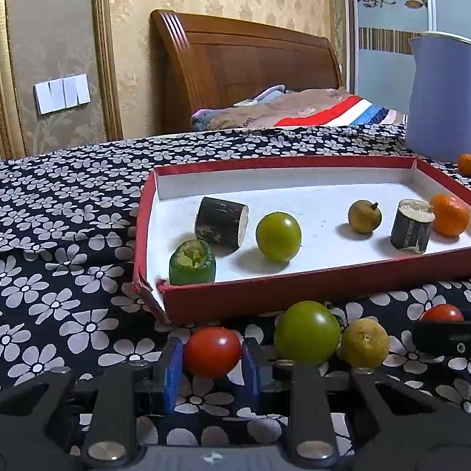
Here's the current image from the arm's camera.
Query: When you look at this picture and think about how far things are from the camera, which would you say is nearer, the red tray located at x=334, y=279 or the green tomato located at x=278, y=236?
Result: That would be the red tray.
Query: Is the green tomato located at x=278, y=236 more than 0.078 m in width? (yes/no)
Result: No.
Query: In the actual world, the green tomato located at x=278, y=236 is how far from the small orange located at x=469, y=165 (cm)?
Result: It comes to 42.1 cm.
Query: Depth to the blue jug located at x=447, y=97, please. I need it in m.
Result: Close to 0.462 m.
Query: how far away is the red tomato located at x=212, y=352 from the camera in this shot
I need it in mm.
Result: Roughly 143 mm from the viewpoint.
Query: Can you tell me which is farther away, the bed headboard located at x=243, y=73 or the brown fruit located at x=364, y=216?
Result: The farther one is the bed headboard.
